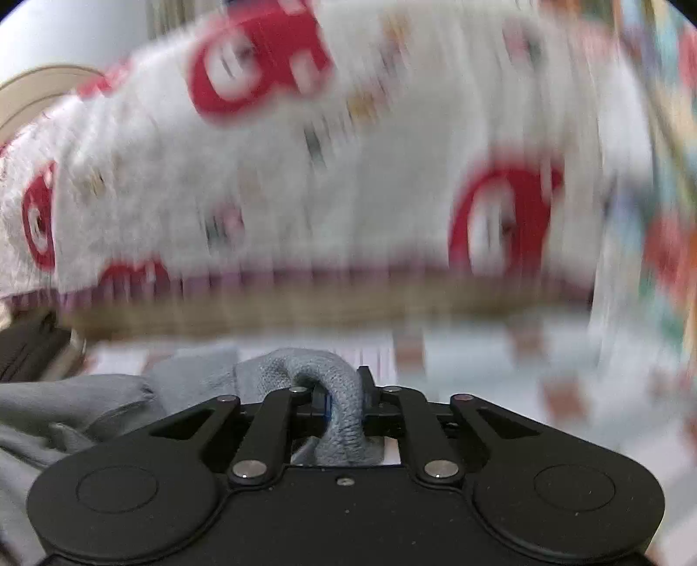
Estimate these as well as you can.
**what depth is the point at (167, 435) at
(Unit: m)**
0.07 meters

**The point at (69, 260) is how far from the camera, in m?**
0.47 meters

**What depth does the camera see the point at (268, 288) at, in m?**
0.51 meters

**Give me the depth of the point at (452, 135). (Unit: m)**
0.41 meters

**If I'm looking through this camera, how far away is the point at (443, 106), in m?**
0.40 meters

